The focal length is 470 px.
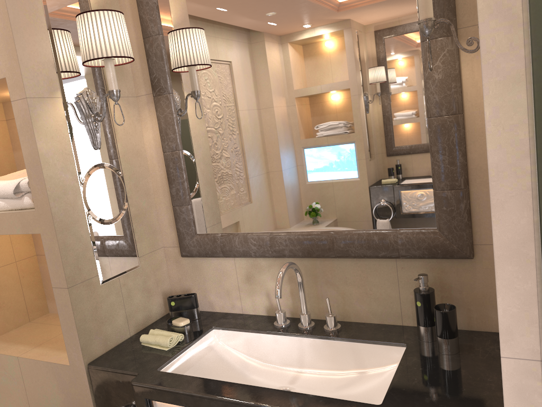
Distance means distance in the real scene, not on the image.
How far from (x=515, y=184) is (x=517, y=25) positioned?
222mm

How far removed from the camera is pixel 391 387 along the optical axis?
1248mm

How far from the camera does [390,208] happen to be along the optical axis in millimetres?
1518

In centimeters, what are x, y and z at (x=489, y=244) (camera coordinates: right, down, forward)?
(66, 12, 142)

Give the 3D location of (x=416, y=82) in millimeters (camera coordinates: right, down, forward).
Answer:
(436, -362, 1405)

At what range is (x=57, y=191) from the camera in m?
1.58

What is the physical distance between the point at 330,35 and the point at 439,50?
34 centimetres

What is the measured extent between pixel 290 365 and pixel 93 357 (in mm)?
704

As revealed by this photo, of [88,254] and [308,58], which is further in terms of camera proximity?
[88,254]

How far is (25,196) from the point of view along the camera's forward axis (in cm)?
168

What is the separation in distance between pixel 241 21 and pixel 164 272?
3.52 ft

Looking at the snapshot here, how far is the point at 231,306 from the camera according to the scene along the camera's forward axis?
192 cm

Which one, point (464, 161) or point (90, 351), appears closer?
point (464, 161)

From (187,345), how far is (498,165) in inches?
51.3

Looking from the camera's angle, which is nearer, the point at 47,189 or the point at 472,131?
the point at 472,131

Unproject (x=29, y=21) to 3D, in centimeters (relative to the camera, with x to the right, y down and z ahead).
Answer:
(-78, -59, 152)

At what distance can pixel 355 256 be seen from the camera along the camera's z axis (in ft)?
5.23

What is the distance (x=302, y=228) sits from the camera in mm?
1680

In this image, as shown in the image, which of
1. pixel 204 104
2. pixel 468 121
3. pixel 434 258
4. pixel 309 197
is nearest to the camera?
pixel 468 121

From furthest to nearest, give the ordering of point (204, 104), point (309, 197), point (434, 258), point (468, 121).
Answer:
point (204, 104) → point (309, 197) → point (434, 258) → point (468, 121)

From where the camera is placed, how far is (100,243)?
1.72m

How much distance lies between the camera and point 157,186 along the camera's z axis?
1.97 metres

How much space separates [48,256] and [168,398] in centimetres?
64
